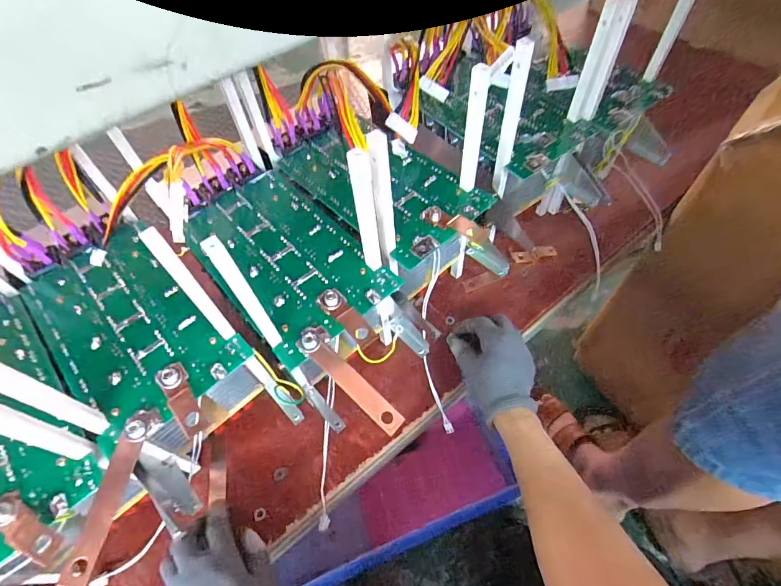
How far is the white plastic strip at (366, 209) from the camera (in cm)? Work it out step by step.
Endpoints: (357, 148), (372, 269)
Actual size ≈ 10.3 cm
Apparent size = √((372 - 357)² + (269 - 148)²) = 122 px
Focal length ≈ 410 px
Depth = focal length · actual size / apparent size = 410 · 10.3 / 122 = 34.6 cm
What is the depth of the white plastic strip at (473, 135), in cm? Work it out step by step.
Endpoints: (482, 63), (466, 191)
Actual size ≈ 12.3 cm
Apparent size = √((482 - 466)² + (191 - 63)²) = 129 px
Depth = focal length · actual size / apparent size = 410 · 12.3 / 129 = 39.1 cm
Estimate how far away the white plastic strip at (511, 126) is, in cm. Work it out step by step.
Endpoints: (527, 37), (495, 191)
Actual size ≈ 16.4 cm
Apparent size = √((527 - 495)² + (191 - 37)²) = 157 px
Depth = focal length · actual size / apparent size = 410 · 16.4 / 157 = 42.8 cm
